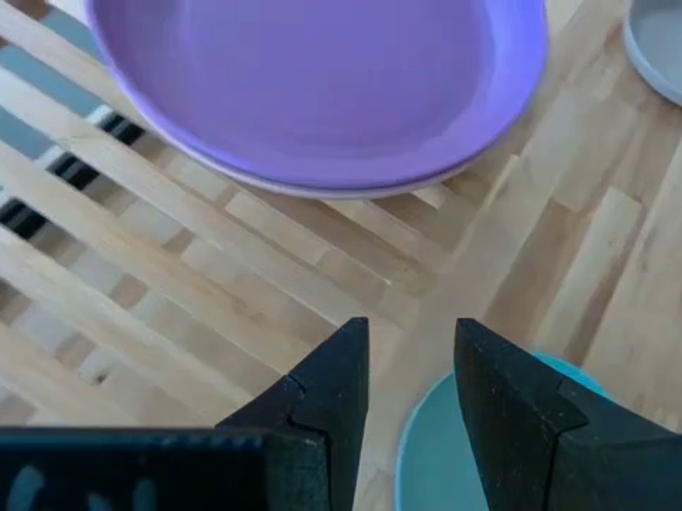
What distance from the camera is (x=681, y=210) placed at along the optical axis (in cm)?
42.0

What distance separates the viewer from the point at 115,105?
8.49 inches

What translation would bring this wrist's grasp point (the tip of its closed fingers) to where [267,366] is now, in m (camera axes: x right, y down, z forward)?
(-0.046, 0.023, 0.070)

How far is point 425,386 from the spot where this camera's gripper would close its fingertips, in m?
0.253

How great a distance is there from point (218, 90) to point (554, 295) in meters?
0.313

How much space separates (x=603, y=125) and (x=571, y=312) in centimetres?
20.9

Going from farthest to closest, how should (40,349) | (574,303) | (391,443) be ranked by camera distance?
(574,303) → (391,443) → (40,349)

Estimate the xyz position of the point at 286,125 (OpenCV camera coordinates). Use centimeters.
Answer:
(-2.3, -5.5, 19.8)

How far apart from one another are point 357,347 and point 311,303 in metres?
0.103

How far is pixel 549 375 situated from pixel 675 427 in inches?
14.96

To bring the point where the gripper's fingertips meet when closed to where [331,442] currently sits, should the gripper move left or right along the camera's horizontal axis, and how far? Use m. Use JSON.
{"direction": "left", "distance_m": 0.020}

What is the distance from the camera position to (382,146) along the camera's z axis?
0.198 m

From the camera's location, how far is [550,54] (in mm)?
478

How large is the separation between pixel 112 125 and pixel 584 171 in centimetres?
39.9

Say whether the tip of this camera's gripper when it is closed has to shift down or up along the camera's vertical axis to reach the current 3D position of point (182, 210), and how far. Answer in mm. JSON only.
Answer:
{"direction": "up", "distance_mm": 39}

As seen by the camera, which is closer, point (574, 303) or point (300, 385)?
point (300, 385)

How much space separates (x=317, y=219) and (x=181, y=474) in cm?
17.0

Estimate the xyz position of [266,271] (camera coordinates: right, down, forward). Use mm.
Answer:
(-30, 7, 192)

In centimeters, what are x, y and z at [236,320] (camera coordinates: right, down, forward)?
(-4.1, 2.5, 18.4)

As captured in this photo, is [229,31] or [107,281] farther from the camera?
[229,31]

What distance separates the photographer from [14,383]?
17.3 cm

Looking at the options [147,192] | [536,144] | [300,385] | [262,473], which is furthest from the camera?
[536,144]

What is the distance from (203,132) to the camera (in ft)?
0.610

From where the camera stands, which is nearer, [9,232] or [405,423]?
[9,232]

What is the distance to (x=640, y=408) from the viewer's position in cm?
35.0

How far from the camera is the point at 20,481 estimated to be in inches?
1.47

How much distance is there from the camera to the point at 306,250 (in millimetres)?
196
